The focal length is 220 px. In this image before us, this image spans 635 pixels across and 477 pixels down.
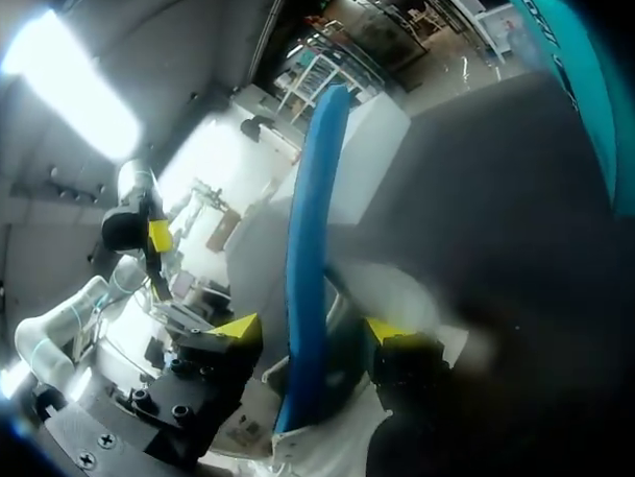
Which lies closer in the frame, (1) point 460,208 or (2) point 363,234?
(1) point 460,208

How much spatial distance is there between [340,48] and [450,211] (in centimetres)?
353.8

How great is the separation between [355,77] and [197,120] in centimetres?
334.5

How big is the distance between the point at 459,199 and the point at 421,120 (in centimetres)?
27.2

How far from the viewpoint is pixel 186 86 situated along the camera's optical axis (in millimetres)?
2987

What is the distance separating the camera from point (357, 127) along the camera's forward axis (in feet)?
1.22

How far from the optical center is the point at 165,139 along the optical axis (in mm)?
3488

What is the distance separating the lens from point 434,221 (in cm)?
23.8

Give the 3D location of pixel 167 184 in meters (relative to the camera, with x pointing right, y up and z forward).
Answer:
(-2.983, 1.077, 3.556)

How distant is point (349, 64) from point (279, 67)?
2.39m

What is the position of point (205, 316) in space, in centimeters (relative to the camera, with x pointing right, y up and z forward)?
(-216.3, -152.9, 371.0)

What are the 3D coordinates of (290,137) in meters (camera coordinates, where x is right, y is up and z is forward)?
(-0.625, 2.352, 4.727)

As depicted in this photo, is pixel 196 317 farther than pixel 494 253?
Yes

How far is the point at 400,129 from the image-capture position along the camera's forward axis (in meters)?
0.41

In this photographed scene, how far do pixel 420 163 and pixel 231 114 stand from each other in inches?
200.61

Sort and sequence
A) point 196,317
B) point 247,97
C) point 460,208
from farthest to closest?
point 247,97
point 196,317
point 460,208

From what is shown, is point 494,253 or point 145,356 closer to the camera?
point 494,253

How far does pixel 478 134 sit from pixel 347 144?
0.23 m

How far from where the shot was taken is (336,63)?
2.47m

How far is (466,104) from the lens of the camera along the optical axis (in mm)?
276

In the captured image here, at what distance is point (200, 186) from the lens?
1.42 m

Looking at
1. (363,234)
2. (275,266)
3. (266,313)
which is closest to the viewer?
(363,234)

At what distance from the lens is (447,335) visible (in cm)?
15.1
